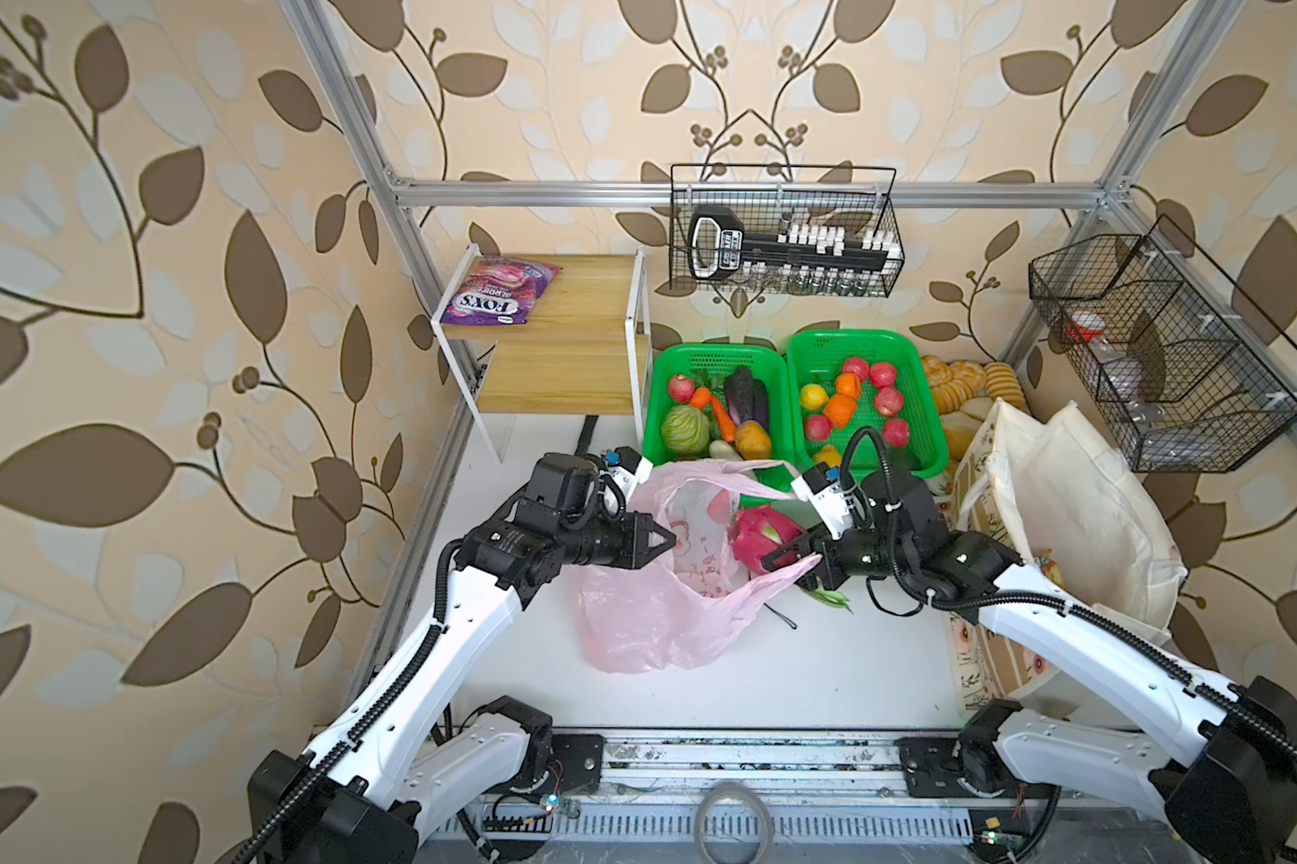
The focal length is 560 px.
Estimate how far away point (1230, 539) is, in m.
0.730
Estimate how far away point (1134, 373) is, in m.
0.804
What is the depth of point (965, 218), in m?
0.984
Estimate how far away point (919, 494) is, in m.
0.580
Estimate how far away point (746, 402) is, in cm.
108.7
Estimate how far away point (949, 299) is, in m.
1.123
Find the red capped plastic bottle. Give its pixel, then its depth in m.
(1090, 325), 0.817 m
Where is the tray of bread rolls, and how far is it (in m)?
(963, 393), 1.124 m
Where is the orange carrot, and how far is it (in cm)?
(701, 397), 113.9 cm
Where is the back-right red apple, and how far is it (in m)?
(882, 375), 1.153 m
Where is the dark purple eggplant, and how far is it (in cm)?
(745, 397), 109.5 cm
